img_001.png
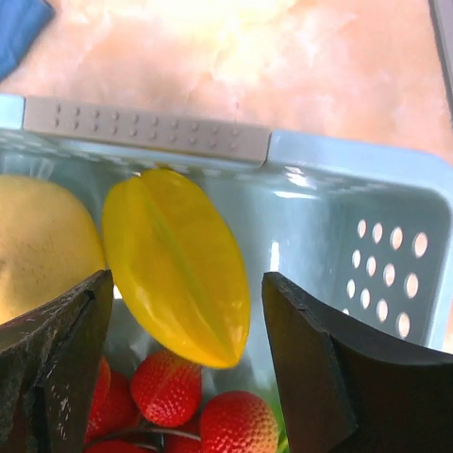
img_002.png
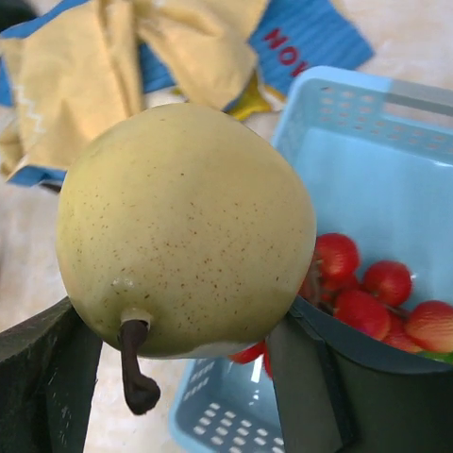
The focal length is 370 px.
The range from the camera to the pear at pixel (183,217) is 8.6 cm.
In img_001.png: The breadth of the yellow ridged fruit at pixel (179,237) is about 5.1 cm.
